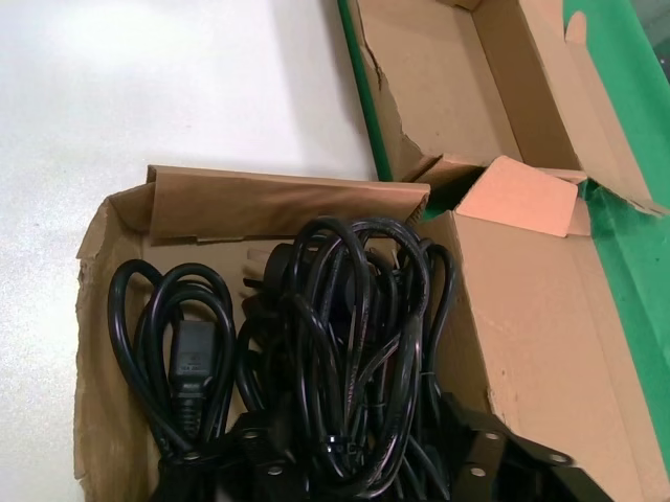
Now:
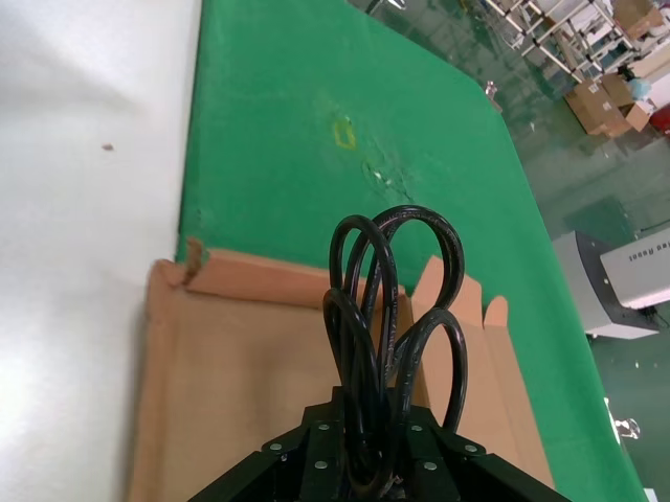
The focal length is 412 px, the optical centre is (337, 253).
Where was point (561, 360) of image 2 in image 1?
[637, 78]
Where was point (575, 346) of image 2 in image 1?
[650, 70]
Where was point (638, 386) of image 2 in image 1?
out of view
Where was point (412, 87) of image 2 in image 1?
out of view
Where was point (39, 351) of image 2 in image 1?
out of view
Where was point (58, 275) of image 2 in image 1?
out of view
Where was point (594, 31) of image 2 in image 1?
out of view
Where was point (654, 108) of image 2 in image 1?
out of view
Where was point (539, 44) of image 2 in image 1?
out of view
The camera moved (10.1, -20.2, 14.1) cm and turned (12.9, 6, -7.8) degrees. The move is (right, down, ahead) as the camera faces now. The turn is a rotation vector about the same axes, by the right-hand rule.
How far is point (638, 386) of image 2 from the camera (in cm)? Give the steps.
Same point in image 1: out of view, so can't triangulate
Depth ≈ 239.9 cm
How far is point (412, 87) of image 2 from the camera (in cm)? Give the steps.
Same point in image 1: out of view, so can't triangulate
Depth ≈ 64.6 cm
